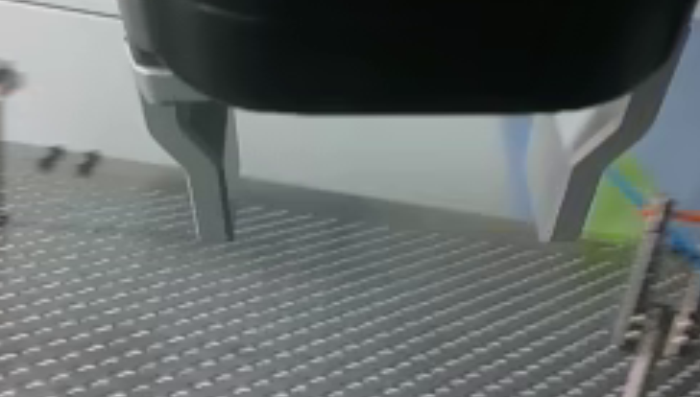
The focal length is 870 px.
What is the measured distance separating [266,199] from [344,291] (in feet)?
0.481

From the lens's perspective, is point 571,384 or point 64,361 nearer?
point 64,361

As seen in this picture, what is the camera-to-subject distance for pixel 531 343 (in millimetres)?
560

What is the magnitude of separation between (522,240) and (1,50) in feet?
2.500

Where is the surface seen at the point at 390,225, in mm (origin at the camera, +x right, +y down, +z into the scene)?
(32, 22, 697)

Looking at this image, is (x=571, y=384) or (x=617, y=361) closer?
(x=571, y=384)

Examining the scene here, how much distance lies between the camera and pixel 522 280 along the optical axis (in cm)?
64.9

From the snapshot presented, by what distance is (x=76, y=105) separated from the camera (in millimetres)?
1160

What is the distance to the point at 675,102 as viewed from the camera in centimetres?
104.8

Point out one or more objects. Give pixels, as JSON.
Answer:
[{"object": "clip post", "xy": [658, 283]}]

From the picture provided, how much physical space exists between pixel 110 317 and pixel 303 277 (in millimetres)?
139

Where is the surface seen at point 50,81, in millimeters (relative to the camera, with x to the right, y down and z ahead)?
(-397, -155, 1148)

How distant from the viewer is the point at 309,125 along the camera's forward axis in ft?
3.887

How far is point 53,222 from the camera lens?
0.599 m

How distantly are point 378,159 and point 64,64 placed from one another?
0.438 metres

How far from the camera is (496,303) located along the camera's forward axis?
1.990 feet

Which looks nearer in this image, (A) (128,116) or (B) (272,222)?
(B) (272,222)

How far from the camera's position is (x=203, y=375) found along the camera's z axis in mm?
462
